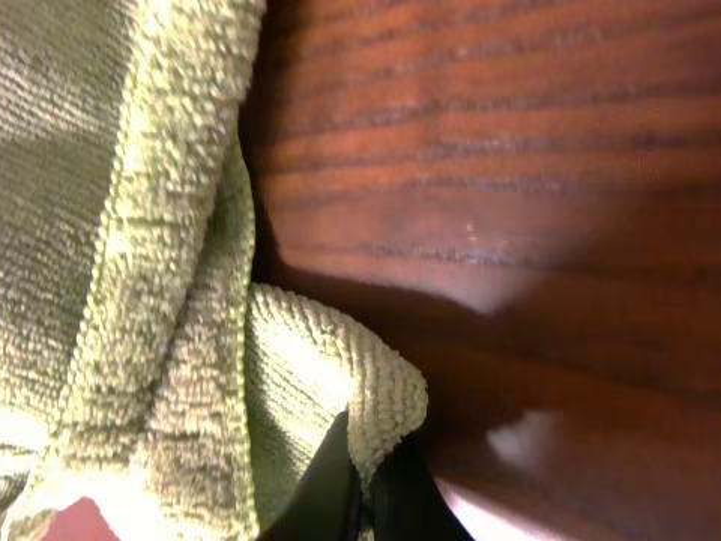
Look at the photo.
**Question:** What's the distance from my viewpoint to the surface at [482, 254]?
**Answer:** I'd say 3.1 inches.

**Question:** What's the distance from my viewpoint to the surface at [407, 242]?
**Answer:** I'd say 3.4 inches.

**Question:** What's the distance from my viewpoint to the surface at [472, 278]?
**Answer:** I'd say 3.2 inches.

